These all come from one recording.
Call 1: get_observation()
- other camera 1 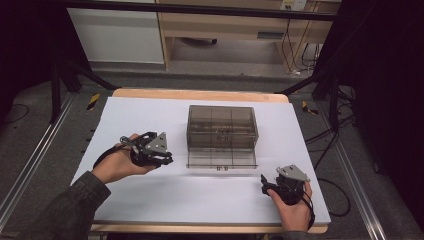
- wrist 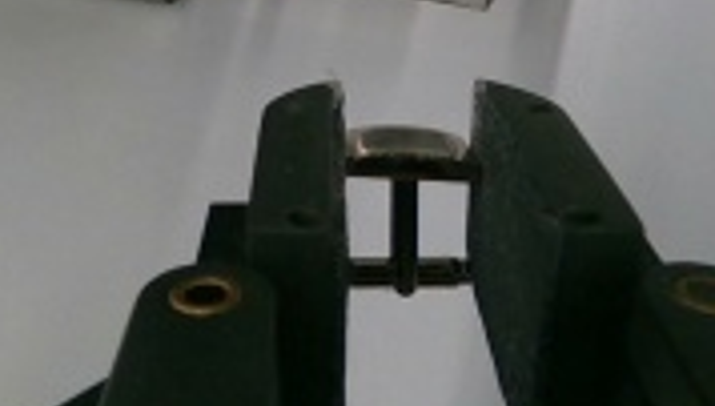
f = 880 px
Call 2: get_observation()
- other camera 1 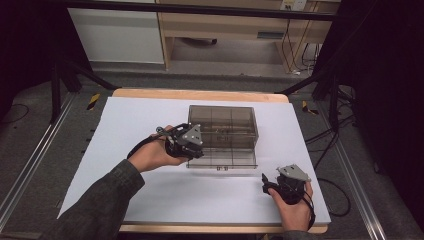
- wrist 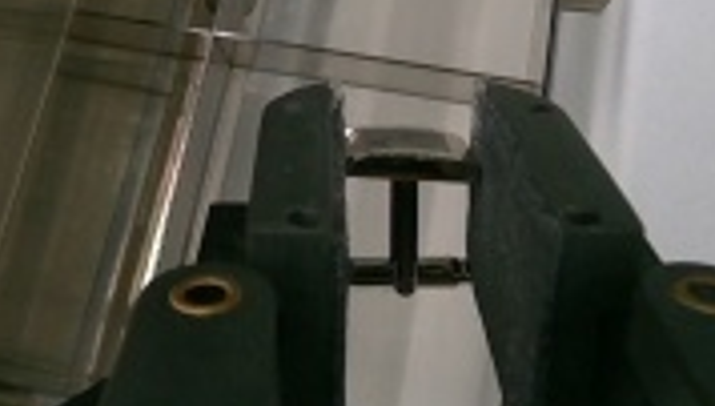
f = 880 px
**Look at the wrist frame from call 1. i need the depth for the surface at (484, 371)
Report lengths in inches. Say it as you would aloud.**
seven inches

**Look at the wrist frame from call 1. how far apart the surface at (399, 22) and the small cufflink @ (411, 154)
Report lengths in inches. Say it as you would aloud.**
five inches

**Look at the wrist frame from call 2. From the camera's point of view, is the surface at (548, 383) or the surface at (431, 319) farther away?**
the surface at (431, 319)

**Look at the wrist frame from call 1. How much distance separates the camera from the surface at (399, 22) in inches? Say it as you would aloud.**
eight inches

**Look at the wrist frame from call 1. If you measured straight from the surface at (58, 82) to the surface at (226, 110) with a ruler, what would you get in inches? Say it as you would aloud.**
two inches

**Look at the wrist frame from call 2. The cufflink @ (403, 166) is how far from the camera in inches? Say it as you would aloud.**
four inches

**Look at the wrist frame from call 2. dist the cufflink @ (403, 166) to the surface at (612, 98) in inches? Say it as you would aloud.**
five inches

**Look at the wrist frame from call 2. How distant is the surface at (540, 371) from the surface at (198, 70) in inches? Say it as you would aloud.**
six inches

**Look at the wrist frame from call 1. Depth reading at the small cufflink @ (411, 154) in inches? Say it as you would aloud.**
four inches

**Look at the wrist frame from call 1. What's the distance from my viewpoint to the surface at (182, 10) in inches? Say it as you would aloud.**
nine inches

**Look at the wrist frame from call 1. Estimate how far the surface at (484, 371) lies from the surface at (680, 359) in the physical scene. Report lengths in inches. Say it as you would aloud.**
five inches

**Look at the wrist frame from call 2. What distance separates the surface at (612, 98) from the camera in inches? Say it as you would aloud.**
eight inches

